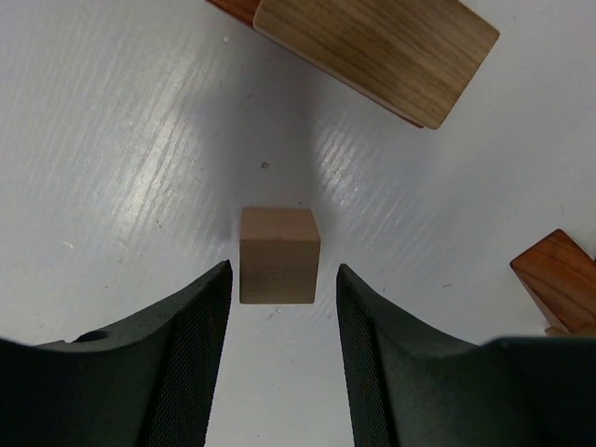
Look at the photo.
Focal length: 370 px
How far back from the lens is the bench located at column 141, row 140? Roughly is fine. 141 mm
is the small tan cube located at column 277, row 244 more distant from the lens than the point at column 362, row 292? yes
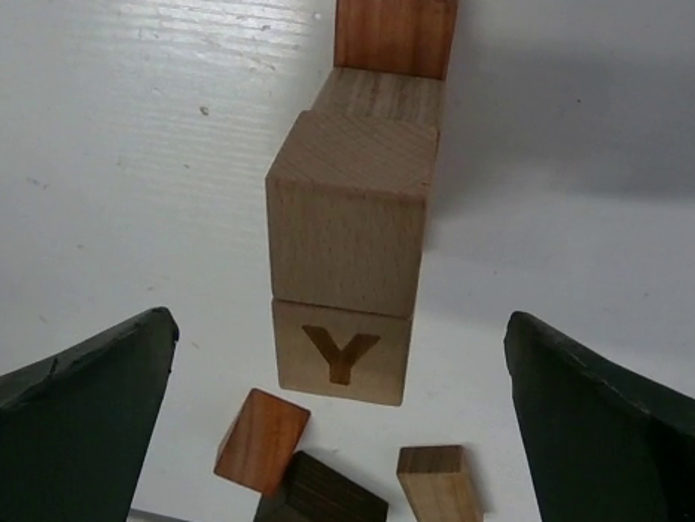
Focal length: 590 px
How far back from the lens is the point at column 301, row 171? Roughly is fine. 109 mm
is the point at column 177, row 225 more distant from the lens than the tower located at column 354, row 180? yes
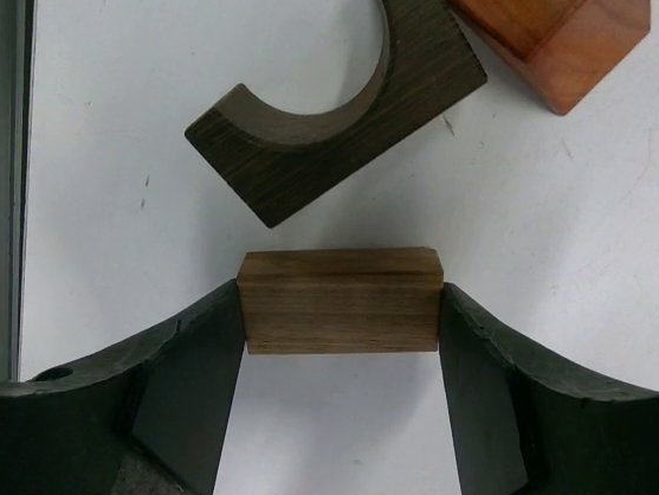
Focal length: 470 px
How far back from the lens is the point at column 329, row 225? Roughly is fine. 143 mm
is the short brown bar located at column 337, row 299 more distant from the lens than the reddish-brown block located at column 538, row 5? yes
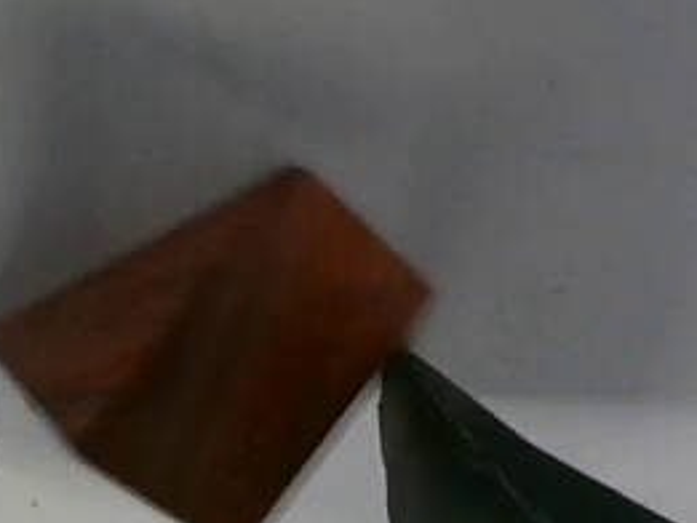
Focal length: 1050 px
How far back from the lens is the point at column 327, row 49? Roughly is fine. 108 mm
